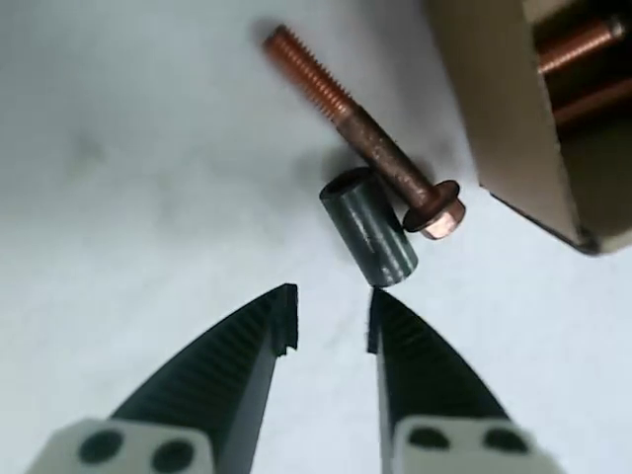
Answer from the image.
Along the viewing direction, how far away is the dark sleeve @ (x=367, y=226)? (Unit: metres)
0.130 m
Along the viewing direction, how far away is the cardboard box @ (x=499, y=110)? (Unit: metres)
0.110 m
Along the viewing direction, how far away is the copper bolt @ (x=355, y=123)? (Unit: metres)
0.125 m
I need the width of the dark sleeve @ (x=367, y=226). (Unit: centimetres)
1.7 cm
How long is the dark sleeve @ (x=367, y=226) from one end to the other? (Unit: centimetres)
3.8 cm
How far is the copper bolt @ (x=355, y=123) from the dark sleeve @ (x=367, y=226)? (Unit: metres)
0.029 m
